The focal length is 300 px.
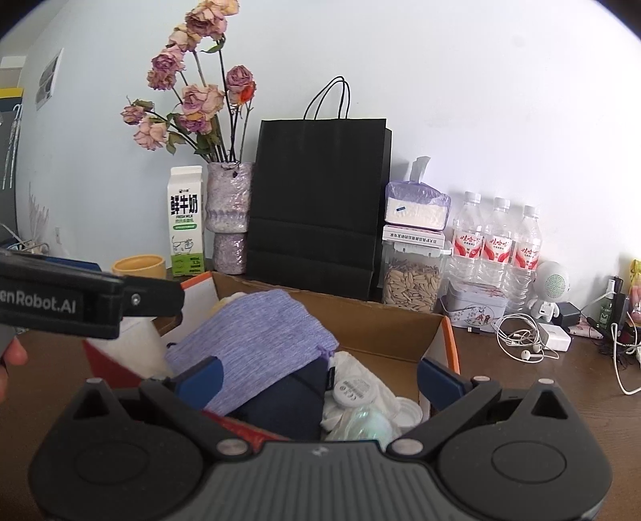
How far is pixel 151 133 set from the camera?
45.6 cm

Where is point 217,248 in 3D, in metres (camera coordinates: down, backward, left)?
(-0.088, -0.620, 0.227)

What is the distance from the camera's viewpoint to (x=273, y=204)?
1.788ft

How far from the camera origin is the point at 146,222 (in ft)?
2.691

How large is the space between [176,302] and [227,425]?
0.081 metres

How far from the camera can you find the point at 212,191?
0.560 meters

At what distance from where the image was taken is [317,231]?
20.77 inches

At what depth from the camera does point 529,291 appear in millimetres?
491

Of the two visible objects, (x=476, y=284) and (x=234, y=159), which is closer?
(x=476, y=284)

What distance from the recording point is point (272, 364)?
0.738 ft

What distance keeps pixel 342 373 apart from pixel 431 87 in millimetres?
554

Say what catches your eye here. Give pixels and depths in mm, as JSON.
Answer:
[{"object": "pouch", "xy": [257, 341], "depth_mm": 244}, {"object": "white round tag", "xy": [353, 391], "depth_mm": 257}]

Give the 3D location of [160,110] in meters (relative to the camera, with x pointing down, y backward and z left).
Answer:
(-0.539, -0.682, 0.485)

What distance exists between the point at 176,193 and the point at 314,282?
33.3 centimetres

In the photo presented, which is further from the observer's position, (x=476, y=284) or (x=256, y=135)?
(x=256, y=135)

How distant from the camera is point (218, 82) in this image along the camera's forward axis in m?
0.600

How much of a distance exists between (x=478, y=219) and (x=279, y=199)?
37.9cm

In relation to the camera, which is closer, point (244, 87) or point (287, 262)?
point (244, 87)
